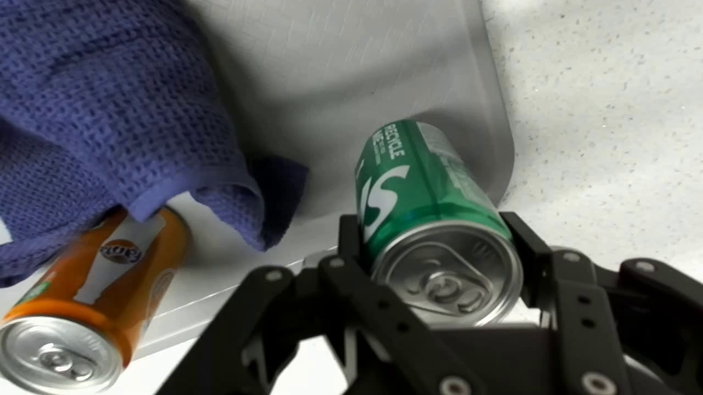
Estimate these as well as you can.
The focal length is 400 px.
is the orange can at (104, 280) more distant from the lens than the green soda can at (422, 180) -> yes
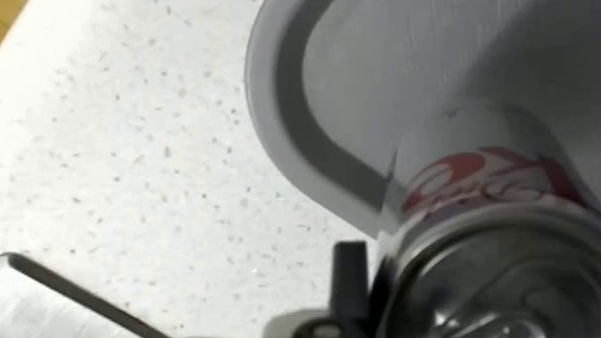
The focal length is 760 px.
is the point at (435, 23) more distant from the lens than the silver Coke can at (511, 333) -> yes
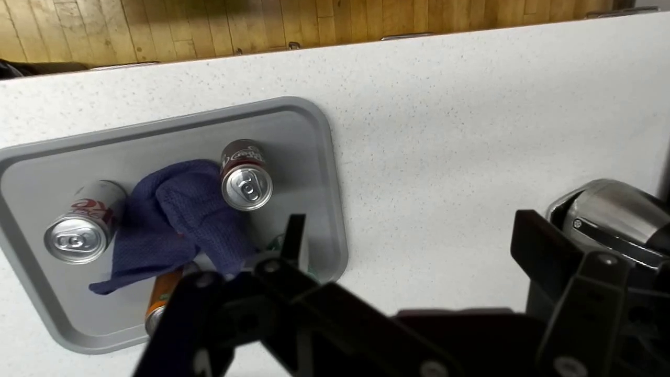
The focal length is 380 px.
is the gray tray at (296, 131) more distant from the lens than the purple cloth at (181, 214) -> yes
